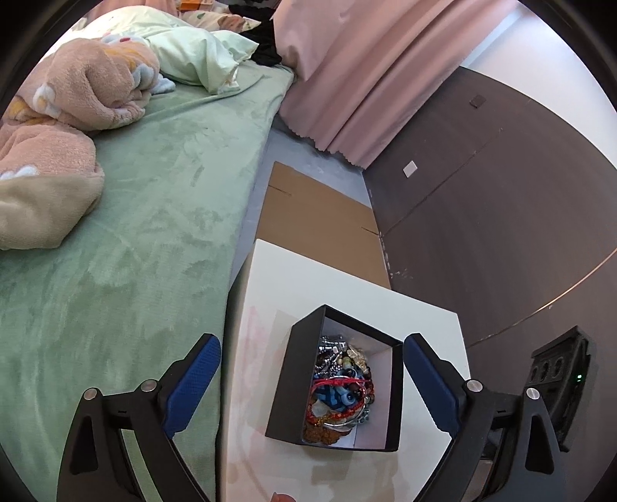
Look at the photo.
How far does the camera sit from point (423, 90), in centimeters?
102.3 cm
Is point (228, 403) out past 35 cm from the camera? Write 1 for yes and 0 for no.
0
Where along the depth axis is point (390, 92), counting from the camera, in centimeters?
107.0 cm
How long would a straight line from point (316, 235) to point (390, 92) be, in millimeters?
1020 mm
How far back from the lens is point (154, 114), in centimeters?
27.4 cm
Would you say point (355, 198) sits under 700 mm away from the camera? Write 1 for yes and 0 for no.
0
